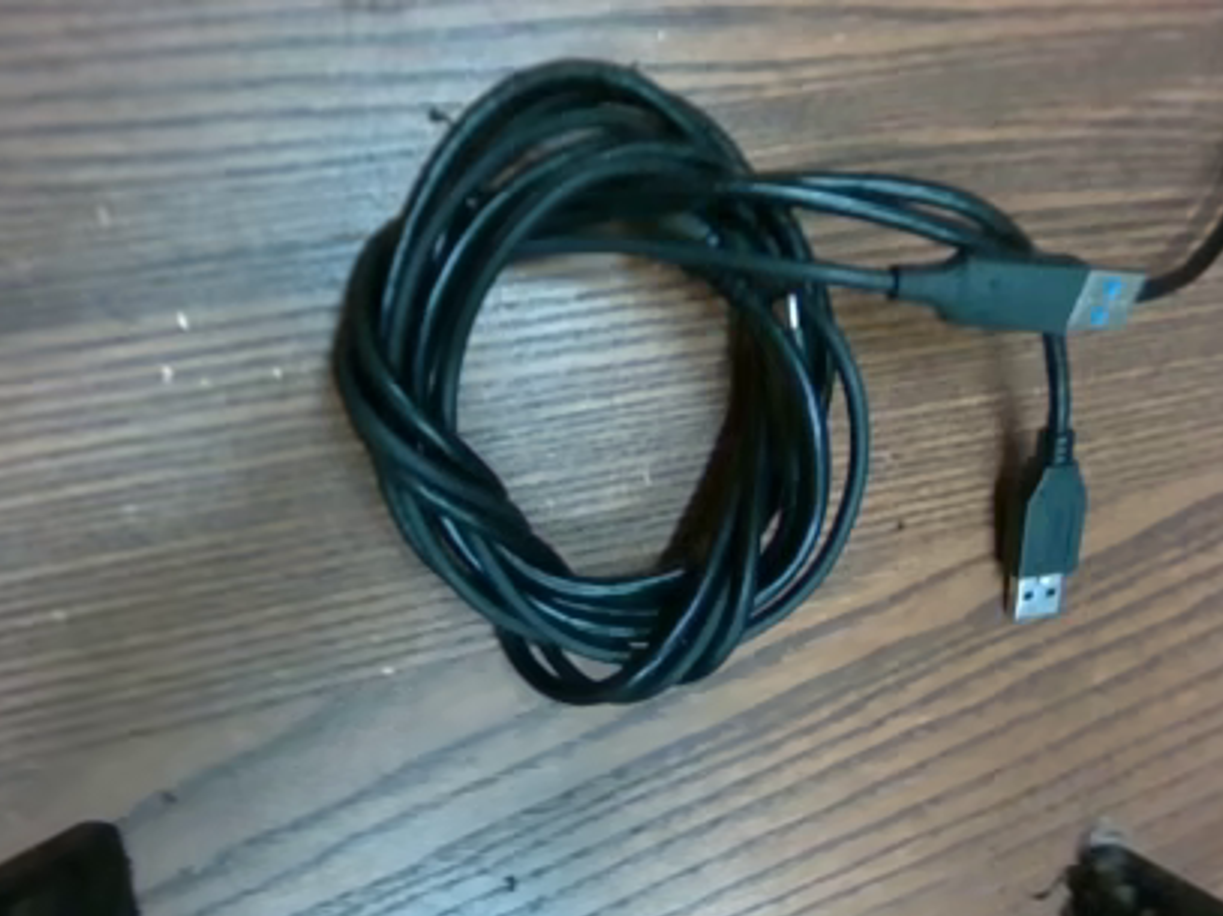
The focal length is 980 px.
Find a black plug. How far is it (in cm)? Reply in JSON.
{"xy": [1047, 527], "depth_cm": 23.3}
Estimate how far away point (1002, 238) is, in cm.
20.5
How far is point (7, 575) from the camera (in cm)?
18.5
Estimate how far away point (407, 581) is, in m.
0.204
